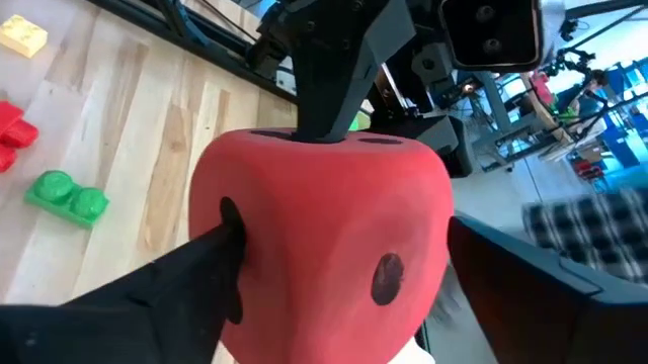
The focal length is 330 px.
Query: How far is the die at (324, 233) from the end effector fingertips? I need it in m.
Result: 0.027 meters.
